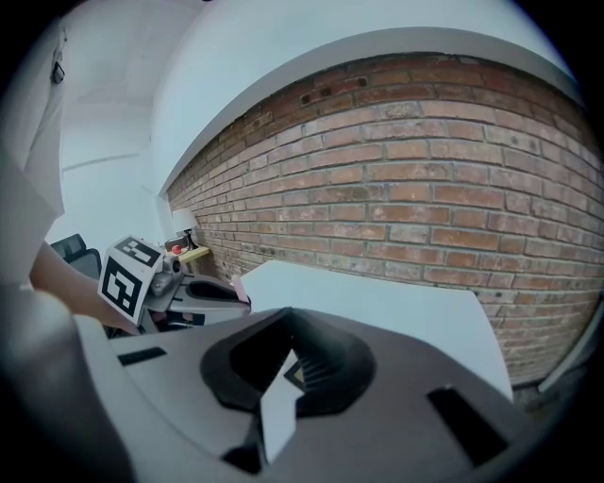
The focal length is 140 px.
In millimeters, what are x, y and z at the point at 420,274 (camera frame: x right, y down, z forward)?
(359, 106, 349)

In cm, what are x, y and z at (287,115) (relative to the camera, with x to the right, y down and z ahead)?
(-4.9, -44.6, 41.5)

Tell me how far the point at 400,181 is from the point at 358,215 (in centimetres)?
15.4

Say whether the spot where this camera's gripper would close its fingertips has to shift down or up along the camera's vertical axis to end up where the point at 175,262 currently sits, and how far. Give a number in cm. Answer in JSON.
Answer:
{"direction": "up", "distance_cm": 2.1}

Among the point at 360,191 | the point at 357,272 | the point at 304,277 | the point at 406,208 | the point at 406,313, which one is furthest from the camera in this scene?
the point at 304,277

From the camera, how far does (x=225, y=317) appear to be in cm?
15.6

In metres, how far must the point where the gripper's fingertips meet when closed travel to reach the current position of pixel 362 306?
0.305

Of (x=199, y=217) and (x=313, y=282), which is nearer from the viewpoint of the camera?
(x=313, y=282)

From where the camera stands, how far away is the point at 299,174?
47.1 centimetres

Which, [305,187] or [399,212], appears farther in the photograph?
[305,187]

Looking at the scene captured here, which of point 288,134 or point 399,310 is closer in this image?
point 399,310

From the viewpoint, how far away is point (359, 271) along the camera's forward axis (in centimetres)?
45.6

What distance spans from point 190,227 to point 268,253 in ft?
2.552

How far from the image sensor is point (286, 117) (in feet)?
1.377

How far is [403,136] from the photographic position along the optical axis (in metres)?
0.276

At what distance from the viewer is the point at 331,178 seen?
0.418 metres

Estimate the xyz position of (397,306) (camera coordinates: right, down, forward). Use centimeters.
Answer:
(24.6, 16.9, 30.3)

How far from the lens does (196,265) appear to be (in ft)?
4.814

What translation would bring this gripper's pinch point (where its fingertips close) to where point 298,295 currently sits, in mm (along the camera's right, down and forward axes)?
(0, 115, 304)

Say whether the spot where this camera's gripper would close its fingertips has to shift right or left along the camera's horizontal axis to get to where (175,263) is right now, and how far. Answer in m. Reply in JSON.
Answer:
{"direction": "left", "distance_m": 0.166}

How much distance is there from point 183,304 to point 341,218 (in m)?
0.433

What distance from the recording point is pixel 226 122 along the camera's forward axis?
1.596ft

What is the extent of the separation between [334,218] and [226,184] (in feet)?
2.022

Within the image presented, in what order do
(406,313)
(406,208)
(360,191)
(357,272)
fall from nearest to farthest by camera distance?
(406,313) < (406,208) < (360,191) < (357,272)

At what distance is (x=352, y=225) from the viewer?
0.429m

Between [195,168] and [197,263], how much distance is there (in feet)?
3.471

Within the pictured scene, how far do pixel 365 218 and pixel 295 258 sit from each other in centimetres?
32.0
